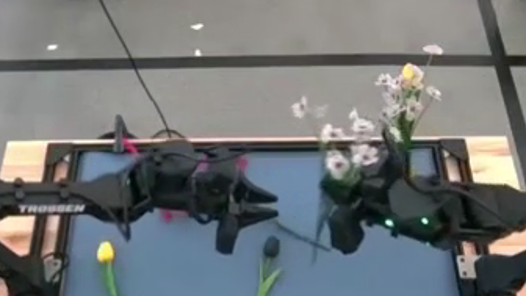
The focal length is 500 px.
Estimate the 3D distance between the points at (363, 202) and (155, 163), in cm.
30.6
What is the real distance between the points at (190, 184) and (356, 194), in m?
0.26
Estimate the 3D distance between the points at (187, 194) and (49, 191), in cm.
20.0
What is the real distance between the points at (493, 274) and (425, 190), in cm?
38.8
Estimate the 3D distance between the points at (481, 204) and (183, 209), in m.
0.43
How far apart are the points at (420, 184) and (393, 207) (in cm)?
8.1
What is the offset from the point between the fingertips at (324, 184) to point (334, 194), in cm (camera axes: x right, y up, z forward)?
1.2, -1.9, -2.0
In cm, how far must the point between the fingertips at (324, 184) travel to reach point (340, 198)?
4.2
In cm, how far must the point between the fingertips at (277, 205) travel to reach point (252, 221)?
5.4
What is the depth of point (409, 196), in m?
0.62
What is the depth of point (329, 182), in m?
0.79
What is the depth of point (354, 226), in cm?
70.4
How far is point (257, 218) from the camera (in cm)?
81.5
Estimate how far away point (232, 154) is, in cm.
85.1
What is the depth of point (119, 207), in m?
0.75
